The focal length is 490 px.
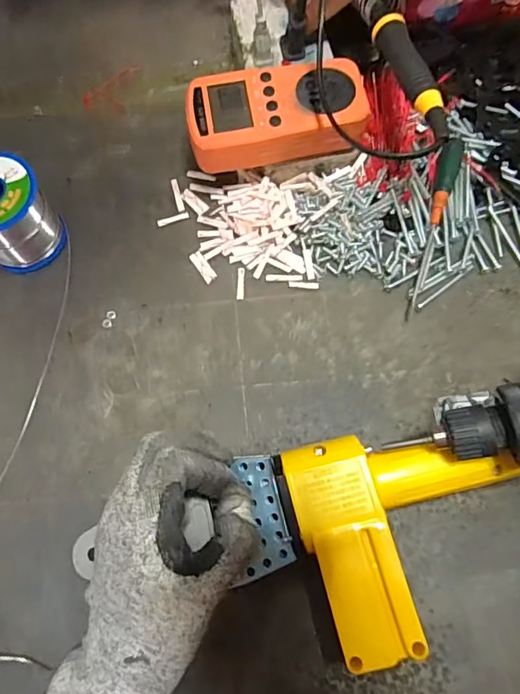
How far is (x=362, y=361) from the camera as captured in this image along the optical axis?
35.8 cm

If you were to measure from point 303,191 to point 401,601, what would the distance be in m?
0.28

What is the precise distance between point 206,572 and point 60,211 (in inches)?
11.80

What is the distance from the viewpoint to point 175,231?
0.38 m

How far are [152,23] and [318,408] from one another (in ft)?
1.33

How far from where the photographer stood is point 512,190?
38.2 cm

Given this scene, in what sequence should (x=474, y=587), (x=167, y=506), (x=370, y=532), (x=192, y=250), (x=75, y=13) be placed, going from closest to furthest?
(x=167, y=506) → (x=370, y=532) → (x=474, y=587) → (x=192, y=250) → (x=75, y=13)

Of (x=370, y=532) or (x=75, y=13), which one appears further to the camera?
(x=75, y=13)

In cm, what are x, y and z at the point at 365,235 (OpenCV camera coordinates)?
(8.1, -8.7, 37.8)

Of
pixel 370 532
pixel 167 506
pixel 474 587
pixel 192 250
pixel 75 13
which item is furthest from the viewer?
pixel 75 13

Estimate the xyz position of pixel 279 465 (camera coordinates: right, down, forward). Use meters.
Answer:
(0.011, 0.069, 0.288)

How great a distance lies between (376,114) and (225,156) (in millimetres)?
135

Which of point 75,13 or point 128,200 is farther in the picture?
point 75,13

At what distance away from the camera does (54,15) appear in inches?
18.44

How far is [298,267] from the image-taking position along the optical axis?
373 mm

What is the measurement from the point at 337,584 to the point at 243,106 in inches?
12.34

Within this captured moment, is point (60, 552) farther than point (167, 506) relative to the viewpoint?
Yes

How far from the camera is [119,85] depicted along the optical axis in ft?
1.42

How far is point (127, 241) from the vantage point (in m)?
0.38

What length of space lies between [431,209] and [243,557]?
28.2 cm

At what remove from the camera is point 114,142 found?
415mm

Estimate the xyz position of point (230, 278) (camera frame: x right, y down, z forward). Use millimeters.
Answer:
(-23, -53, 371)

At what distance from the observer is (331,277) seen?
37.2 cm
